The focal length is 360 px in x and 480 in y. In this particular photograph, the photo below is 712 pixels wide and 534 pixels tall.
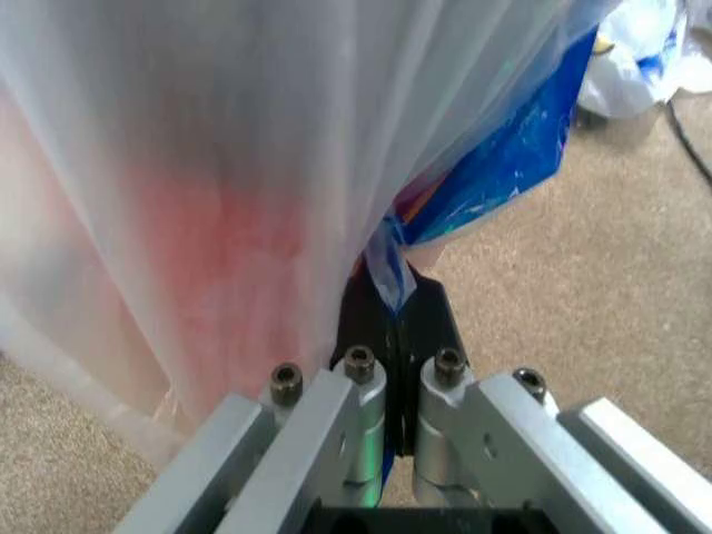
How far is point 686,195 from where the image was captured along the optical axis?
1.489ft

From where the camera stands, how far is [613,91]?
0.498 meters

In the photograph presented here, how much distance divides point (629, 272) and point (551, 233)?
8.7 cm

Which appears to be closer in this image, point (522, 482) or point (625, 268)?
point (522, 482)

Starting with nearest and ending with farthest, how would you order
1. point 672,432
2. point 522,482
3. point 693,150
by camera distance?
1. point 522,482
2. point 672,432
3. point 693,150

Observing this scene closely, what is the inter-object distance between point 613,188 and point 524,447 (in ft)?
1.690

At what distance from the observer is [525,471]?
0.067 m

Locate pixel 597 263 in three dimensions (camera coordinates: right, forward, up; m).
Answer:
(0.286, 0.419, 0.009)

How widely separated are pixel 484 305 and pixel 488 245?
0.070 metres

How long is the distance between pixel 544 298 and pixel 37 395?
574 mm

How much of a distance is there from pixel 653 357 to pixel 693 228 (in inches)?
6.31

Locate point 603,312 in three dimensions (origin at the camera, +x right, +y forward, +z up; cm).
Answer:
(27.5, 39.3, -3.2)

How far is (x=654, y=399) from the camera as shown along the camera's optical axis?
0.352 m

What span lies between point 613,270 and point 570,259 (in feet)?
0.153

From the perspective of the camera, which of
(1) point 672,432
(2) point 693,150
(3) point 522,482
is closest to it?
(3) point 522,482

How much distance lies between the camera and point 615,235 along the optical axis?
0.434m

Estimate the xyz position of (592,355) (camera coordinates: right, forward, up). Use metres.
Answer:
(0.249, 0.373, -0.064)

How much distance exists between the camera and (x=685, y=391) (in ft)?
1.161

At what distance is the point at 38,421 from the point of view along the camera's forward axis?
1.272 ft

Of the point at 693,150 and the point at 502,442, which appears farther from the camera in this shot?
the point at 693,150

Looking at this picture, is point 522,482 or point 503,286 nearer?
point 522,482

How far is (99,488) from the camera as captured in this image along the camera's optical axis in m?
0.357

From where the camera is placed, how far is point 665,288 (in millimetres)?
401
